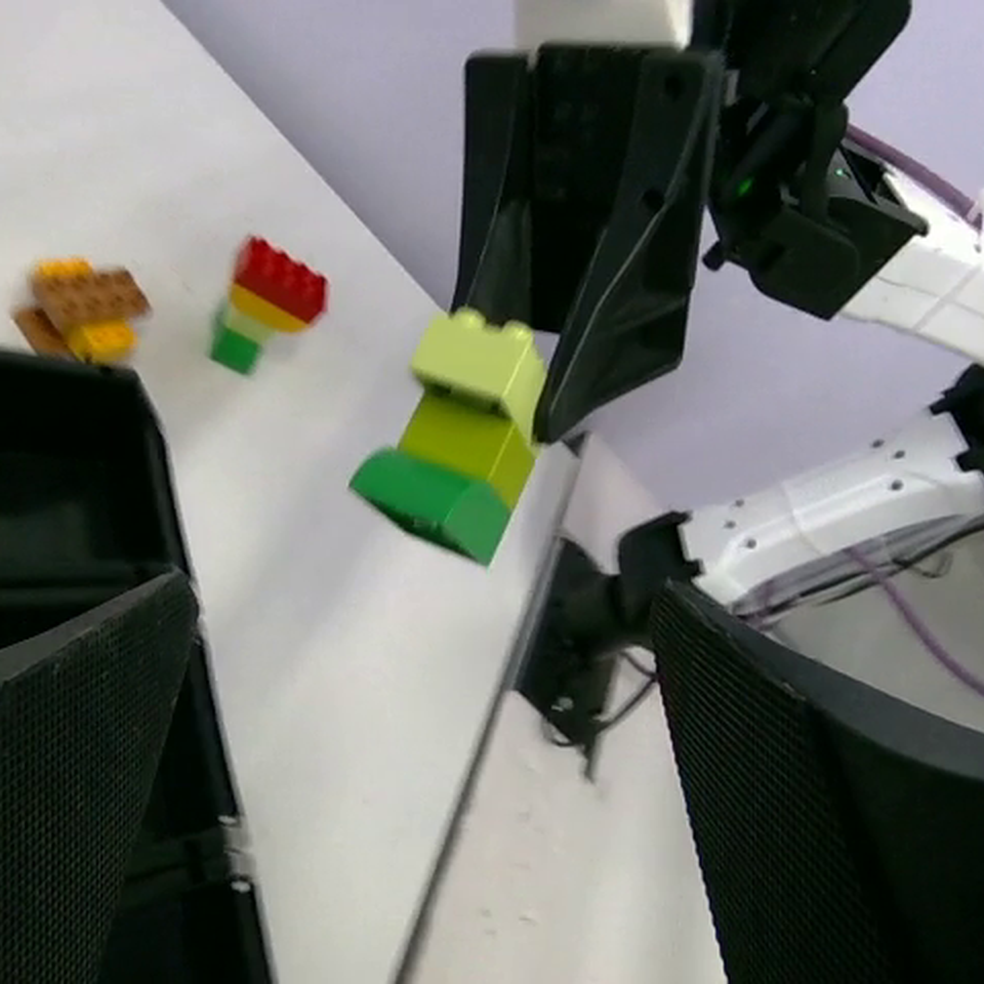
If the black tray near [54, 441] is the target, which direction of camera turn would correct the aim, right or left? Answer: Left.
Would the part of the black tray near [54, 441] be in the half of this photo touching the neighbouring image if the neighbour went on the right? Answer: No.
